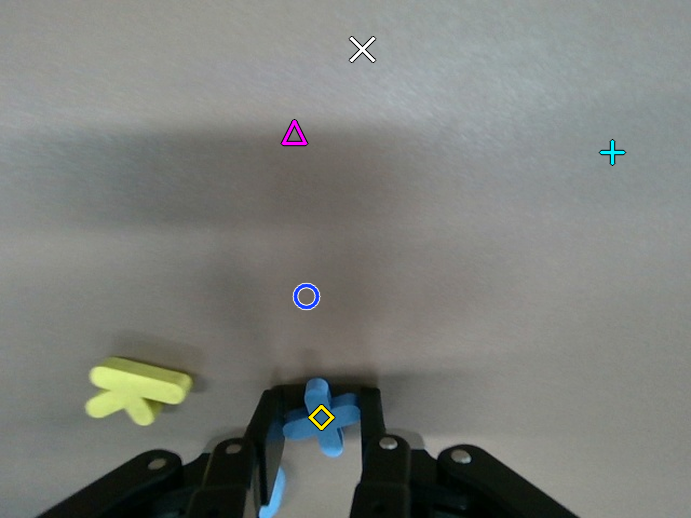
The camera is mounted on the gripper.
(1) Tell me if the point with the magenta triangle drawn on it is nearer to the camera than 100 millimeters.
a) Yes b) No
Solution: b
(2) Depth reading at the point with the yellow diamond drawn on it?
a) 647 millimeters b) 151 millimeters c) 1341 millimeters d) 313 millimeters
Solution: b
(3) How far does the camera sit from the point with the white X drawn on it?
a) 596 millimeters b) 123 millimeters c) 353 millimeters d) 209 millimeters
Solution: b
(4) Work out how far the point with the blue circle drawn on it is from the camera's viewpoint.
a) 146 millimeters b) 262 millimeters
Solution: a
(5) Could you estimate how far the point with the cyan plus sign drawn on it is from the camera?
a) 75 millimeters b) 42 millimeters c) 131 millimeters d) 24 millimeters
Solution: c
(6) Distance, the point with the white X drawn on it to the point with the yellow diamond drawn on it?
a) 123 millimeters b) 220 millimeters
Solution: a
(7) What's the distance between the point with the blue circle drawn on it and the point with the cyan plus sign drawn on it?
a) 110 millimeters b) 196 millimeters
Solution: a
